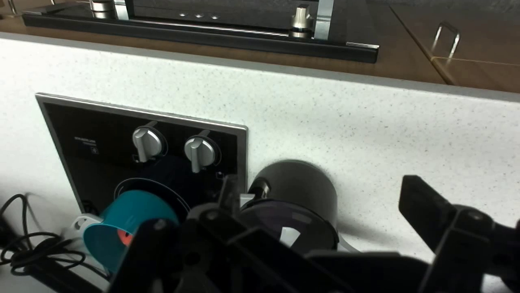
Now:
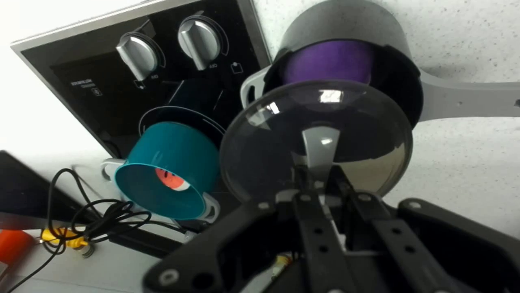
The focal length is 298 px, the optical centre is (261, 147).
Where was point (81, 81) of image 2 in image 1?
[85, 139]
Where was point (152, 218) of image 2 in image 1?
[85, 260]
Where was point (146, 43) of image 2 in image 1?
[158, 138]
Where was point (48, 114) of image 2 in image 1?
[34, 149]
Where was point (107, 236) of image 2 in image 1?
[29, 269]
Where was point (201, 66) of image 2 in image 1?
[196, 169]
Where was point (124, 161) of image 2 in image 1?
[101, 219]
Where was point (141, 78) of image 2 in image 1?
[144, 159]
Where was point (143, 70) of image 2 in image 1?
[147, 153]
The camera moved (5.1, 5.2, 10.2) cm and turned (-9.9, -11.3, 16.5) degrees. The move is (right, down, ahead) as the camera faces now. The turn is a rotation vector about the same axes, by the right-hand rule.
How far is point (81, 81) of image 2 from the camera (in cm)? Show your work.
Match in image 1: (85, 139)
Lens distortion: small
Without the rotation = (85, 139) rotated by (9.9, 11.3, -16.5) degrees = (153, 129)
Shift in x = 153 − 81 = 72 px
Pixels from centre = 153 − 261 = -108 px
Depth = (focal length × move right − pixels from centre × move ahead) / shift = (298 × 5.1 − (-108) × 10.2) / 72 = (1519.8 − (-1101.6)) / 72 = 2621.4 / 72 = 36.4 cm
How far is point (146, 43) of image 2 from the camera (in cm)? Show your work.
Match in image 1: (158, 138)
Lens distortion: small
Without the rotation = (158, 138) rotated by (9.9, 11.3, -16.5) degrees = (213, 109)
Shift in x = 213 − 146 = 67 px
Pixels from centre = 213 − 261 = -48 px
Depth = (focal length × move right − pixels from centre × move ahead) / shift = (298 × 5.1 − (-48) × 10.2) / 67 = (1519.8 − (-489.6)) / 67 = 2009.4 / 67 = 30.0 cm
